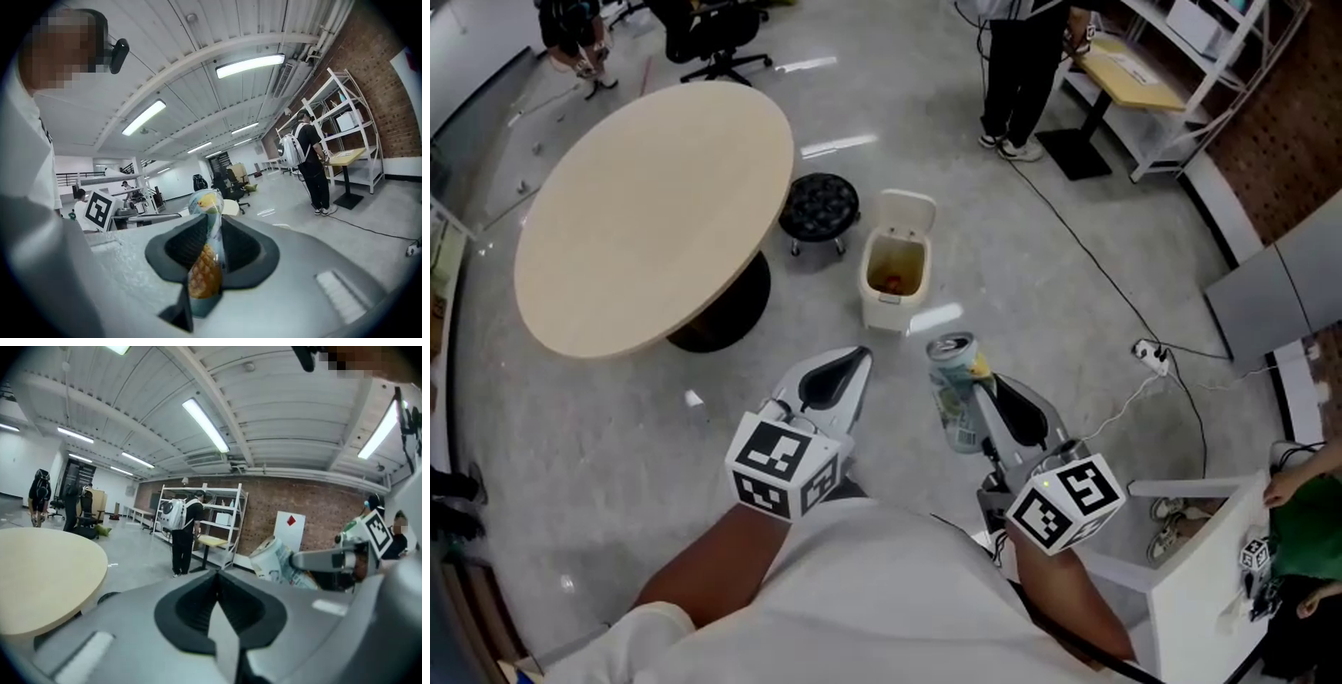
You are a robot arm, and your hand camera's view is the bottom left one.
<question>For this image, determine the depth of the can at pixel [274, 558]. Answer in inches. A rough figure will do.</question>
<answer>About 5 inches from the camera.</answer>
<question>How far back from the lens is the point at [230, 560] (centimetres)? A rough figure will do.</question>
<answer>Estimated at 262 centimetres.</answer>
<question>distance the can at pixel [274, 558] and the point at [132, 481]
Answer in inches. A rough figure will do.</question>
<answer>I get 286 inches.</answer>
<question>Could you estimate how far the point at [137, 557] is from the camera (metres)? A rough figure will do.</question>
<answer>Its depth is about 1.92 metres.</answer>
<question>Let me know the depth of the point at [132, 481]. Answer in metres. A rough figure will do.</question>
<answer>It's about 5.41 metres away.</answer>
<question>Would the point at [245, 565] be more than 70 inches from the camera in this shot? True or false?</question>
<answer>True.</answer>
